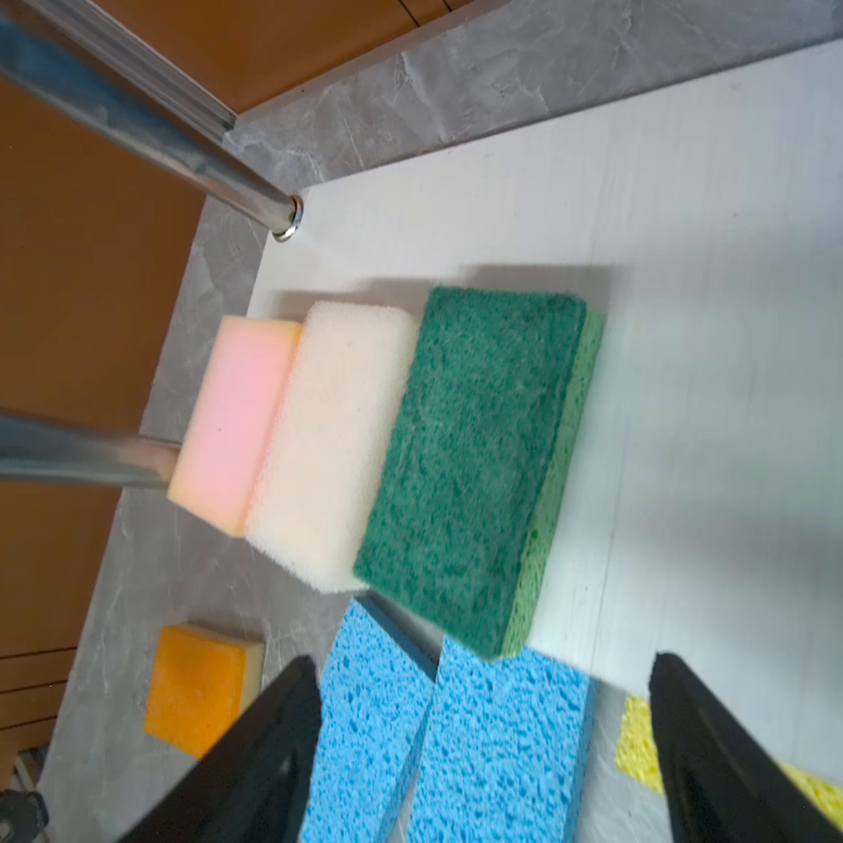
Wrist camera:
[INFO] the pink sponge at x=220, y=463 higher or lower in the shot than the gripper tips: Higher.
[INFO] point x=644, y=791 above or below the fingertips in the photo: Below.
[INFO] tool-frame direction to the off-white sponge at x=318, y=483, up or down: Down.
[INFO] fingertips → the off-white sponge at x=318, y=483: 5.1 inches.
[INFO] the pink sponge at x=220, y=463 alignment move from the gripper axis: Left by 5.1 inches; down by 1.8 inches.
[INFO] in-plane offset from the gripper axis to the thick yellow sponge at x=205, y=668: Left by 7.6 inches; down by 8.6 inches.
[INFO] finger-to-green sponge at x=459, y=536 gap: 2.9 inches.
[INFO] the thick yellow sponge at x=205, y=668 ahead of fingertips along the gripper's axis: 6.4 inches.
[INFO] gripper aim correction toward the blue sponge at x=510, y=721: Right by 0.6 inches; down by 4.9 inches.
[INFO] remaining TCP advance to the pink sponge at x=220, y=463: 5.6 inches.
